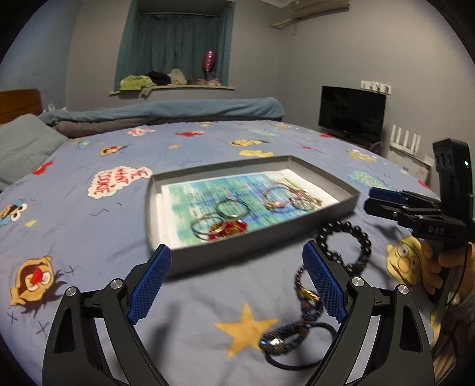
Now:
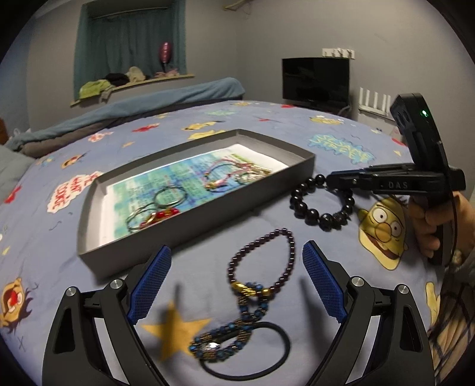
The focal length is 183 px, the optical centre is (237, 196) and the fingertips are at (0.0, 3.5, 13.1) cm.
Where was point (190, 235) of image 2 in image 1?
[261, 248]
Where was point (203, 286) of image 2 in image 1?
[273, 291]
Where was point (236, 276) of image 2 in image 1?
[302, 284]
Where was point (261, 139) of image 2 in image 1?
[312, 169]
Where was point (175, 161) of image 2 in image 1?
[232, 175]
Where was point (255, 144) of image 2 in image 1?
[305, 172]
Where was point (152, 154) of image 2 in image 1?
[211, 164]
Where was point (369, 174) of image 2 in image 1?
[410, 210]
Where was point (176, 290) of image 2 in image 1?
[249, 294]
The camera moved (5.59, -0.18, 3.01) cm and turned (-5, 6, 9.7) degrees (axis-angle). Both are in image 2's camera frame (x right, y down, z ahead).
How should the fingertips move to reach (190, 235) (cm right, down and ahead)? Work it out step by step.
Match in image 1: (261, 248)
Lens distortion: small
Corrected for the turn = (261, 248) rotated by (5, -6, -9.7) degrees = (248, 228)
Parallax in x = 248 − 190 = 58 px
Pixels from centre = 248 − 237 = 11 px
Depth = (focal length × move right − pixels from centre × move ahead) / parallax = (183 × 5.59 − 11 × 3.01) / 58 = (1022.97 − 33.11) / 58 = 989.86 / 58 = 17.1 cm
Right of the camera ≈ -4.6 cm
Down from the camera ≈ 3.8 cm
From the fingertips = (right, down, depth) − fingertips = (-4.6, 3.8, 17.1) − (0.0, 3.5, 13.1) = (-4.6, 0.3, 4.0) cm
Between the fingers? no
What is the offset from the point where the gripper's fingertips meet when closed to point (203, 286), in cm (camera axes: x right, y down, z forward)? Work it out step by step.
Match in image 1: (273, 291)
Lens distortion: too large to triangulate
Depth by eye ≈ 12.8 cm
Right of the camera ≈ -2.7 cm
Down from the camera ≈ 6.9 cm
From the fingertips = (right, down, depth) − fingertips = (-2.7, 6.9, 12.8) − (0.0, 3.5, 13.1) = (-2.7, 3.4, -0.3) cm
Between the fingers? no
